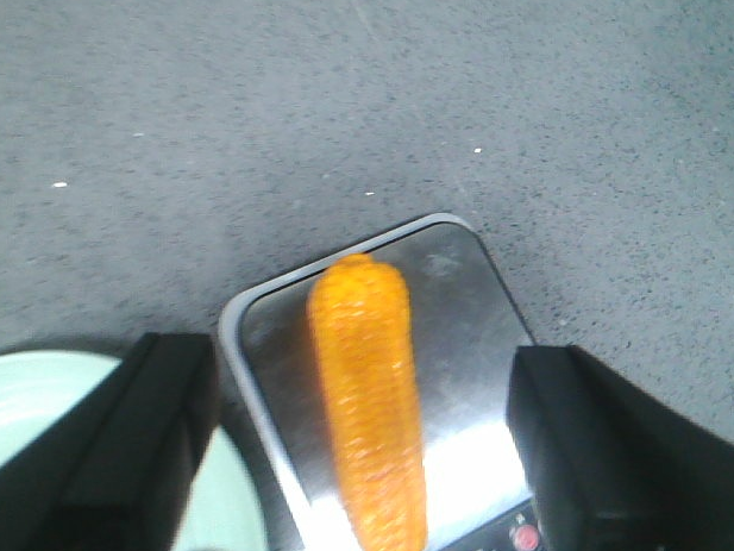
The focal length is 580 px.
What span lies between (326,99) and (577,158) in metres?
0.163

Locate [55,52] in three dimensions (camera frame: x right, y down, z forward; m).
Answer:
(-0.179, -0.128, 0.333)

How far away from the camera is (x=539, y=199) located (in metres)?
0.357

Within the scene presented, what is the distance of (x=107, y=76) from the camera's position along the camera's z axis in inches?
13.17

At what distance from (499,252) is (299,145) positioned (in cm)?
13.4

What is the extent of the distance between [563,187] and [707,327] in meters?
0.118

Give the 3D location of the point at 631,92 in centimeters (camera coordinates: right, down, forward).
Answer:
(17.7, -12.3, 38.7)

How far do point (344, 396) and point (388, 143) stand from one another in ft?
0.568

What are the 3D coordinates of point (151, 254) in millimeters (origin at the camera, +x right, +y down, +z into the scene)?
(-115, -12, 314)

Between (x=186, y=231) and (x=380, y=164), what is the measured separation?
11.8 centimetres

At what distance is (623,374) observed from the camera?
338 mm

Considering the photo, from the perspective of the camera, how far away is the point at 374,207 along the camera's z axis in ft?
1.113

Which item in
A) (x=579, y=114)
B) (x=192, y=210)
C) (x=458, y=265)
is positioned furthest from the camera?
(x=579, y=114)

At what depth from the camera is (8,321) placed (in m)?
0.294

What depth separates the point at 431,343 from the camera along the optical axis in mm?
288

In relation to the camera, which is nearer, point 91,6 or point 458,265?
point 458,265

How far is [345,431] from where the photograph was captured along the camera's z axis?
0.236 m

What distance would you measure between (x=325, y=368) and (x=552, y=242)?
0.177 meters

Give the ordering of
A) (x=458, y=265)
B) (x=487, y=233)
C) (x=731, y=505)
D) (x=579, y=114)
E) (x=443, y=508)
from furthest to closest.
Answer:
(x=579, y=114)
(x=487, y=233)
(x=458, y=265)
(x=443, y=508)
(x=731, y=505)

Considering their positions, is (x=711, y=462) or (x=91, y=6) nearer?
(x=711, y=462)

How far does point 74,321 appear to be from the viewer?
11.78 inches

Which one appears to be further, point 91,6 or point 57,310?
point 91,6

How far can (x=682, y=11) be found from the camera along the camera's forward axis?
41.1cm
